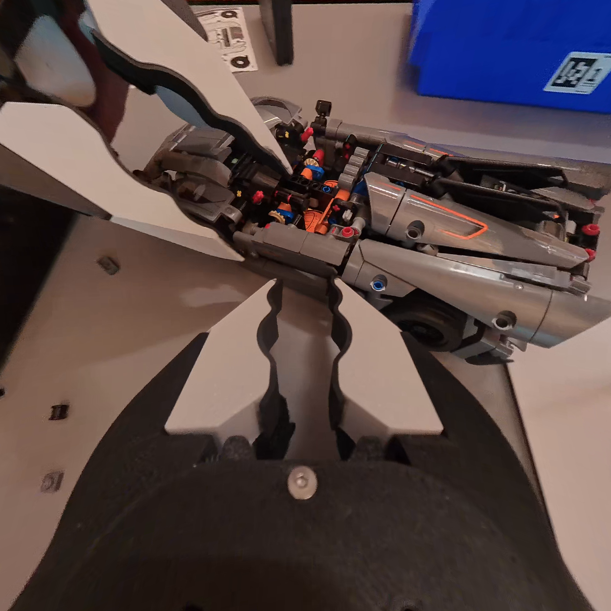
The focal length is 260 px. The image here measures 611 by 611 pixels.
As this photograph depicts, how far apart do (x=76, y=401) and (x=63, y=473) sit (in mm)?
39

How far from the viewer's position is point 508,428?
149mm

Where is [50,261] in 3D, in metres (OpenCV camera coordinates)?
(-0.197, -0.034, 0.198)

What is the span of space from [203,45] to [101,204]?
0.266 feet

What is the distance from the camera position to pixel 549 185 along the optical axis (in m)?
0.124

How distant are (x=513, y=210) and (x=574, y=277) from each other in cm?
3.8

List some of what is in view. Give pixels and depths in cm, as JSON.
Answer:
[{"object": "blue storage bin", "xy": [509, 49], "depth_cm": 22.7}, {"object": "square black-and-white marker tag", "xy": [577, 73], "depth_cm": 23.2}, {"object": "grey lego car", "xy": [446, 244], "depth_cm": 12.2}]

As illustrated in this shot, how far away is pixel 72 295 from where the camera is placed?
0.189 metres

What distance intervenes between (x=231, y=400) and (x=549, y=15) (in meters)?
0.359

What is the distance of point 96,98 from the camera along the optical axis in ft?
0.423

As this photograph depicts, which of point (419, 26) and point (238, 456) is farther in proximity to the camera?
point (419, 26)

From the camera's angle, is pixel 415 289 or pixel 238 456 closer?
pixel 238 456

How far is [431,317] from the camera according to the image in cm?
12.7

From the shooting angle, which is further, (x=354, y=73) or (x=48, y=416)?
(x=354, y=73)

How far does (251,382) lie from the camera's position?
0.074m

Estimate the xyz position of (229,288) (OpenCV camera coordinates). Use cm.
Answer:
(-5.6, -1.3, 18.9)

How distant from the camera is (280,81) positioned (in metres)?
0.291

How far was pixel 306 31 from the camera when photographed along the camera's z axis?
0.334 meters
